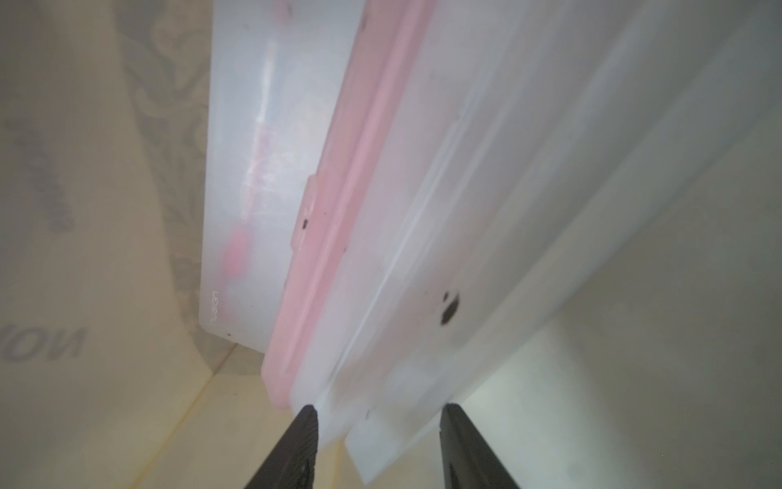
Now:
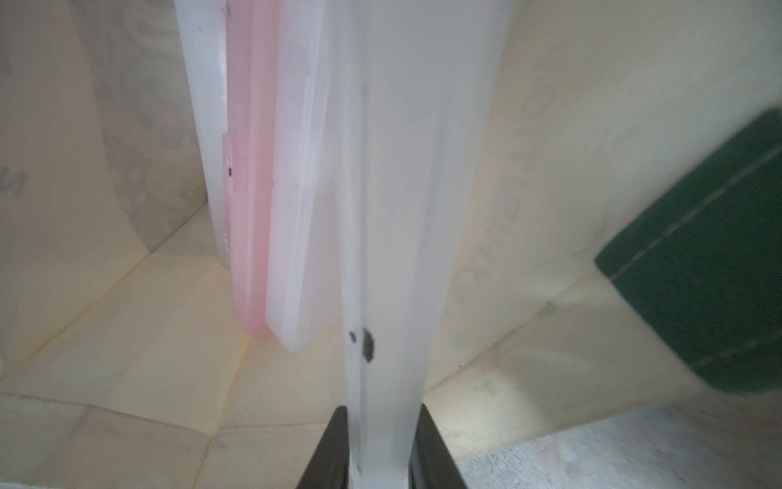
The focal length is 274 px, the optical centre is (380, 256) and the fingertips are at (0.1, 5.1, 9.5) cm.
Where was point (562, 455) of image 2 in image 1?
out of view
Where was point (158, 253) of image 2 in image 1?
[222, 373]
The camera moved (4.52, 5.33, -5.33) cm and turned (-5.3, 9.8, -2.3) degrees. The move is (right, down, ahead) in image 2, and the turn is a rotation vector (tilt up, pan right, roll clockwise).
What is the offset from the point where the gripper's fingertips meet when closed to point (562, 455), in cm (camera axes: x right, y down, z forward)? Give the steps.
Match in image 1: out of view, so can't triangulate
Estimated depth ≈ 11.2 cm
Right of the camera ≈ 7.5 cm
Down from the camera ≈ 7.6 cm
From the fingertips = (right, down, depth) - fingertips = (7.5, 7.6, 11.2) - (0.1, 5.1, 9.5) = (7.4, 2.5, 1.7) cm
Is that point where the fingertips would close? no
